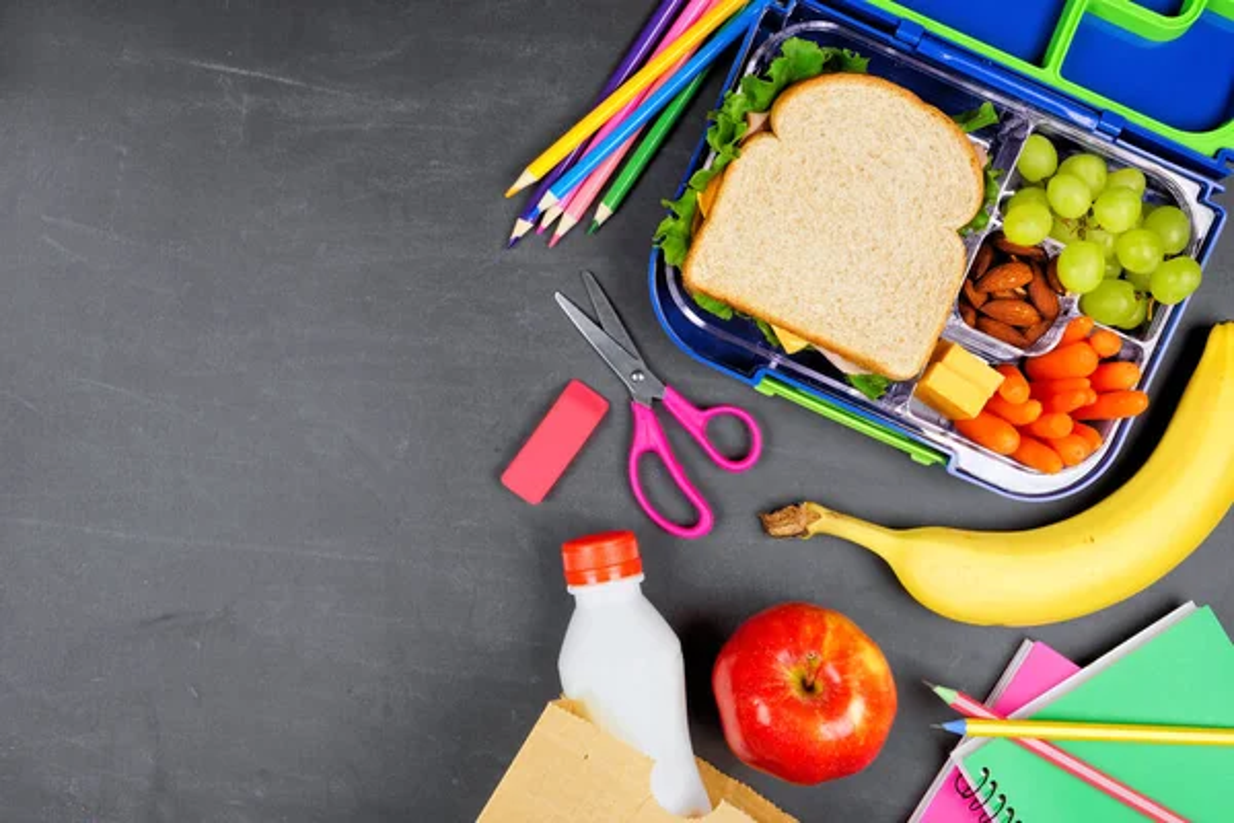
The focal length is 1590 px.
[request] Camera distance of the red apple?
[reply] 65.4 cm
[request] Between the lunch box latch seen at (x=850, y=420) and the green colored pencil seen at (x=644, y=153), how far is it?
[reply] 14.9 cm
[request] Find out if the green colored pencil seen at (x=644, y=153) is farther than 40 cm from the camera
[reply] yes
[request] Between the sandwich on bread seen at (x=833, y=215) and the surface at (x=615, y=638), what's the distance?
[reply] 20.1 cm
[request] Give me the range from the camera to the lunch box latch seen at (x=850, y=420).
[reply] 69.5 cm
[request] Estimate the camera's range to the sandwich on bread seen at (x=833, y=215).
[reply] 67.2 cm
